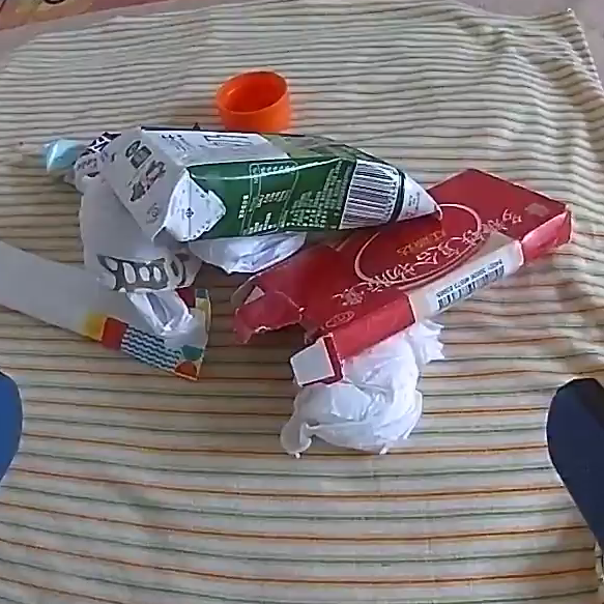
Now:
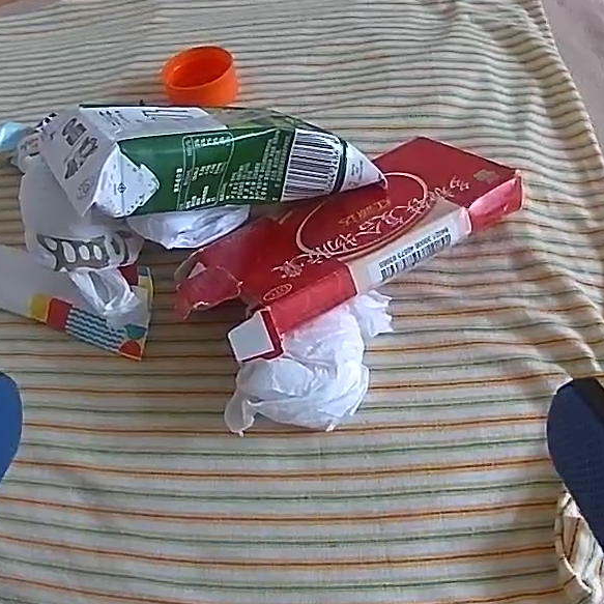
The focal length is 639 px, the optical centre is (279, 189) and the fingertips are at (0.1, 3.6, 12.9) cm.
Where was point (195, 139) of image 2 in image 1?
[261, 167]
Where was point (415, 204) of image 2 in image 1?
[470, 236]
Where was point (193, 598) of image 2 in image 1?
out of view
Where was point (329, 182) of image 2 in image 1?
[387, 212]
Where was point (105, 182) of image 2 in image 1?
[174, 207]
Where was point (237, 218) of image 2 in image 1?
[294, 244]
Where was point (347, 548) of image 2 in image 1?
[398, 567]
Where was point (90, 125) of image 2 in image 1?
[156, 149]
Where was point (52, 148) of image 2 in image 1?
[114, 170]
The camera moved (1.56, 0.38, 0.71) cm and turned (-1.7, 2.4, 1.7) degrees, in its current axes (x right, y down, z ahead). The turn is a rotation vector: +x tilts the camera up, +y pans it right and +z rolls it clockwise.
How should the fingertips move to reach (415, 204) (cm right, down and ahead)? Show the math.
Same point in image 1: (470, 236)
Lens distortion: too large to triangulate
Depth by eye ≈ 27.7 cm
Right of the camera = (x - centre x) · depth / focal length = (415 - 279) · 27.7 / 639 = 5.9 cm
Down from the camera = (y - centre y) · depth / focal length = (204 - 189) · 27.7 / 639 = 0.7 cm
Offset = (right, down, depth) - fingertips = (5.9, 0.7, 27.7) - (0.1, 3.6, 12.9) = (5.8, -2.9, 14.8) cm
Would the fingertips close on that exact spot? no
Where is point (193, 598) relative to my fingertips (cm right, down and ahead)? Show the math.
Same point in image 1: out of view, so can't triangulate
Depth by eye ≈ 20.4 cm
Right of the camera ≈ -3.3 cm
Down from the camera ≈ 15.4 cm
Offset = (right, down, depth) - fingertips = (-3.3, 15.4, 20.4) - (0.1, 3.6, 12.9) = (-3.4, 11.8, 7.5) cm
Would the fingertips close on that exact spot? no
